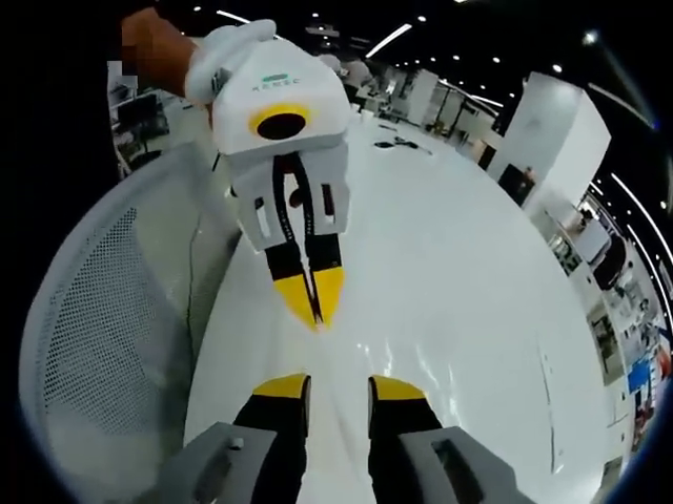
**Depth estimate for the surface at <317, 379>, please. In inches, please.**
8.3

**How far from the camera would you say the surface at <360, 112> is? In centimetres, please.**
117.1

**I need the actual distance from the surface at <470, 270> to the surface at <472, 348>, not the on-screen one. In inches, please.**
7.0

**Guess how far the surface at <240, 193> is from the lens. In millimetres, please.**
130

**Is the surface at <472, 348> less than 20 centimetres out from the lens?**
No.

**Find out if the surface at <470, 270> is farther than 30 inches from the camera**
No.

